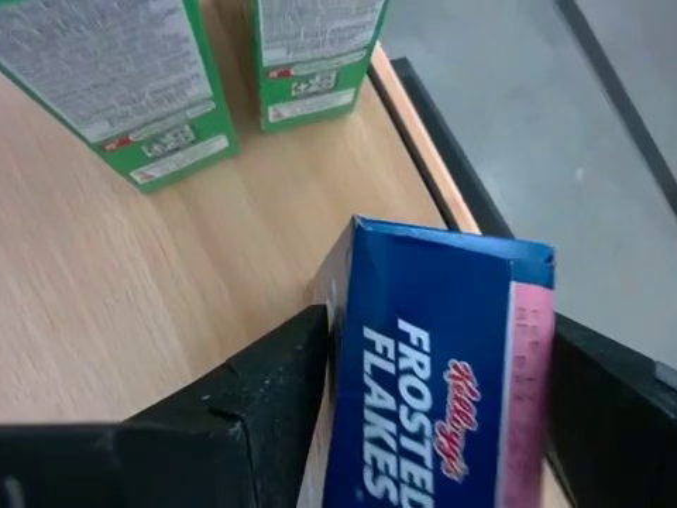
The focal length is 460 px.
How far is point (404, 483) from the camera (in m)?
0.081
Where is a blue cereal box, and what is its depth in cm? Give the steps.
Location: (437, 295)
Endpoints: (333, 362), (547, 362)
Apparent size = 547 - 333 = 214 px
Actual size ~ 4.0 cm
Depth = focal length * actual size / apparent size = 460 * 4.0 / 214 = 8.6 cm
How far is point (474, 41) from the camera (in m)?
1.397
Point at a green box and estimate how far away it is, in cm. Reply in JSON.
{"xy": [318, 34], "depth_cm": 13.8}
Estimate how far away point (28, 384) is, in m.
0.168
